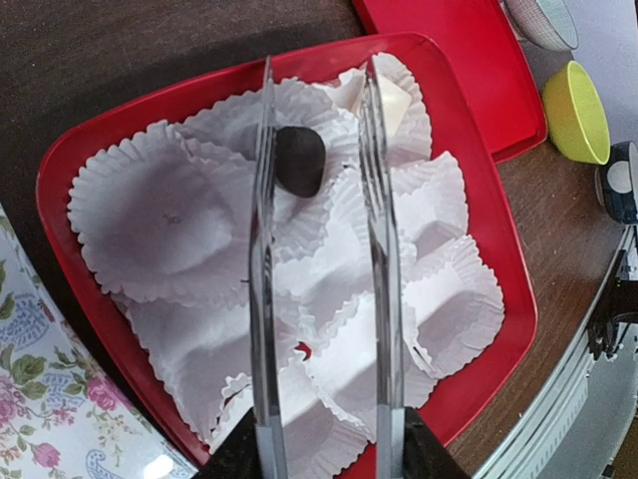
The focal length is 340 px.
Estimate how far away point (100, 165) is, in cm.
10.4
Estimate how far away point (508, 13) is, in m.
0.25
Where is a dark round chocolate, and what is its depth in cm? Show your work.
Position in the image: (300, 149)
Endpoints: (300, 127), (300, 197)
Size in pixels = 197 - 127 = 70 px
Actual size ≈ 3.3 cm
Distance from the camera = focal length * actual size / size in pixels = 340 * 3.3 / 70 = 16.0 cm
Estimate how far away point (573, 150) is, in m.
0.26
